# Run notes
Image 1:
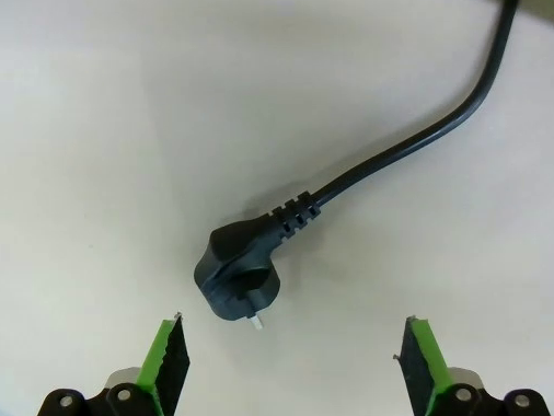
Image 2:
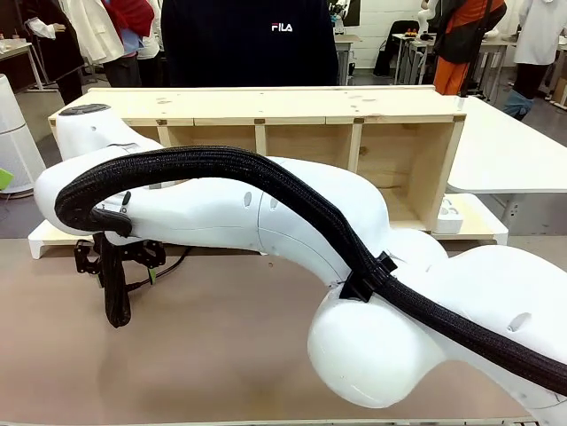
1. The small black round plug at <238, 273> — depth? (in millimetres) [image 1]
174 mm
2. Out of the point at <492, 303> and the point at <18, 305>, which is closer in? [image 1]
the point at <492, 303>
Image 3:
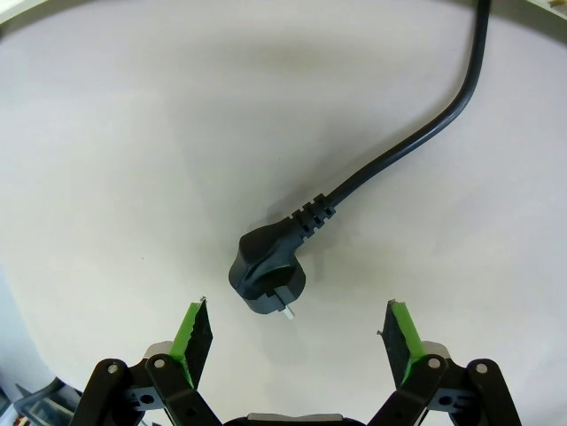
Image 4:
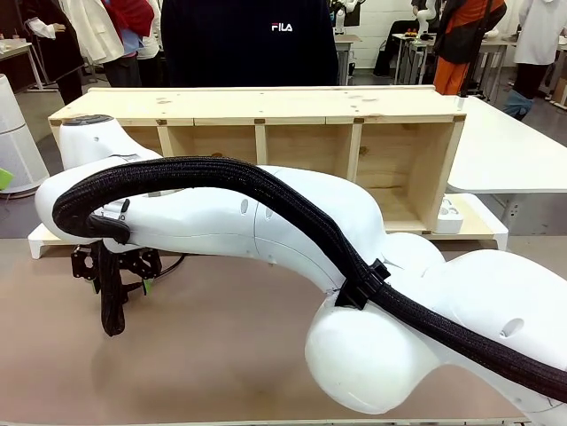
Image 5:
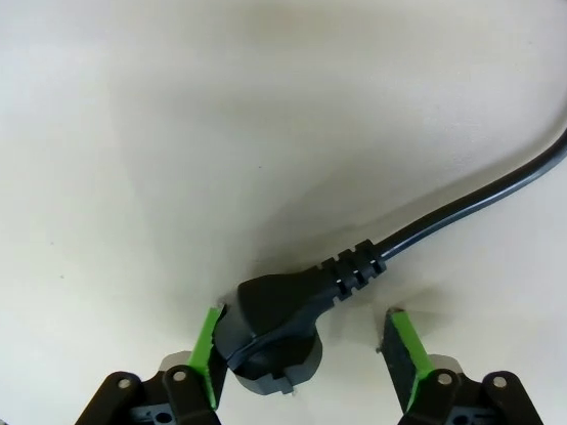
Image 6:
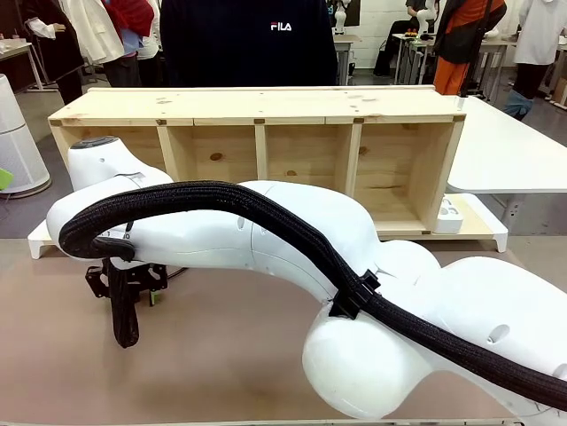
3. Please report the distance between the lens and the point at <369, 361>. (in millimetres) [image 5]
155 mm
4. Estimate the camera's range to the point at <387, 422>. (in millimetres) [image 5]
169 mm
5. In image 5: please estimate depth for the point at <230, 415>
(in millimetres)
181 mm
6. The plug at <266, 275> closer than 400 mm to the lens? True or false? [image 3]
true
